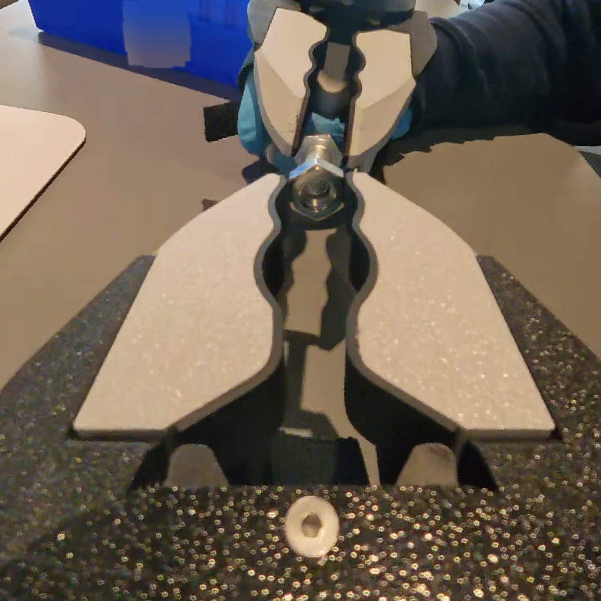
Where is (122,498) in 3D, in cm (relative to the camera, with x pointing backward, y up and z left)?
(-5.7, -2.1, 2.0)

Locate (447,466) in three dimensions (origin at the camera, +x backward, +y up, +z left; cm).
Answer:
(-6.2, -2.0, -1.9)

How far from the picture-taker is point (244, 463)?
0.182m

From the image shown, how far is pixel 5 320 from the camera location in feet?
0.671

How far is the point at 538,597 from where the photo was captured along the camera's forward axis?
0.161 feet

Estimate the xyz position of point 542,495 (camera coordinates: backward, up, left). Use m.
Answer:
(-0.059, -0.023, -0.030)

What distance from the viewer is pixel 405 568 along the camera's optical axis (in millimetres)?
51

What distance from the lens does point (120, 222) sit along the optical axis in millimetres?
253

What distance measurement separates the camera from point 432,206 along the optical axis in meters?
0.307

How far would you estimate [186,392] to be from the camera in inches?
2.81

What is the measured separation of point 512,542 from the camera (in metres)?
0.052

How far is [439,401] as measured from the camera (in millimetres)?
69
